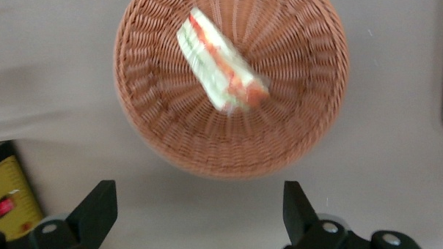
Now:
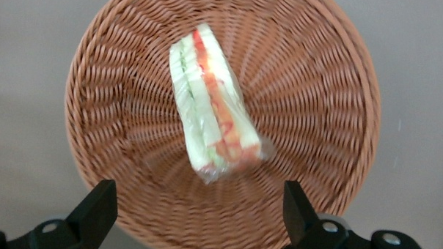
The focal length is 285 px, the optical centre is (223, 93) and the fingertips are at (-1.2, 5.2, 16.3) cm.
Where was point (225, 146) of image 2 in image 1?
[233, 87]
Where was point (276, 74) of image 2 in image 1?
[260, 26]
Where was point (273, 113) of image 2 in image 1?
[267, 56]
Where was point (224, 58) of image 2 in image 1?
[216, 29]
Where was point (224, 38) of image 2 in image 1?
[212, 13]
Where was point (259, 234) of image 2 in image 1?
[286, 145]
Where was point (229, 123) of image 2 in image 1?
[231, 72]
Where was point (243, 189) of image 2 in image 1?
[264, 118]
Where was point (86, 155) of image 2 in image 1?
[147, 129]
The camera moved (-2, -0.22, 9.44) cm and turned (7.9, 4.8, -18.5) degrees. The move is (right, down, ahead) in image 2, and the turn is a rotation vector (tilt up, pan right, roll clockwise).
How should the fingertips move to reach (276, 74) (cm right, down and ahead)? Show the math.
Same point in image 1: (260, 26)
Lens distortion: small
With the camera's turn undone = (260, 26) rotated by (-7.9, -4.8, 18.5) degrees = (248, 77)
Parallax in x = 248 - 276 = -28 px
Pixels from centre = 248 - 223 = 25 px
Depth = (focal length · move right - pixels from centre · move ahead) / parallax = (285 · (-2) - 25 · 9.44) / (-28) = (-570 - 236) / (-28) = -806 / (-28) = 28.8 cm
Right of the camera = (x - centre x) · depth / focal length = (276 - 223) · 28.8 / 285 = 5.4 cm
Down from the camera = (y - centre y) · depth / focal length = (74 - 93) · 28.8 / 285 = -1.9 cm
From the fingertips = (right, down, depth) - fingertips = (5.4, -1.9, 28.8) - (-1.2, 5.2, 16.3) = (6.6, -7.1, 12.5) cm
Is that point where the fingertips would close? no
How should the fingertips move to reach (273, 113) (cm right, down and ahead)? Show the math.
Same point in image 1: (267, 56)
Lens distortion: small
With the camera's turn undone = (267, 56) rotated by (-7.9, -4.8, 18.5) degrees = (246, 107)
Parallax in x = 246 - 273 = -27 px
Pixels from centre = 246 - 223 = 23 px
Depth = (focal length · move right - pixels from centre · move ahead) / parallax = (285 · (-2) - 23 · 9.44) / (-27) = (-570 - 217.12) / (-27) = -787.12 / (-27) = 29.2 cm
Right of the camera = (x - centre x) · depth / focal length = (273 - 223) · 29.2 / 285 = 5.1 cm
Down from the camera = (y - centre y) · depth / focal length = (113 - 93) · 29.2 / 285 = 2.0 cm
From the fingertips = (right, down, depth) - fingertips = (5.1, 2.0, 29.2) - (-1.2, 5.2, 16.3) = (6.3, -3.2, 12.9) cm
Is that point where the fingertips would close? no
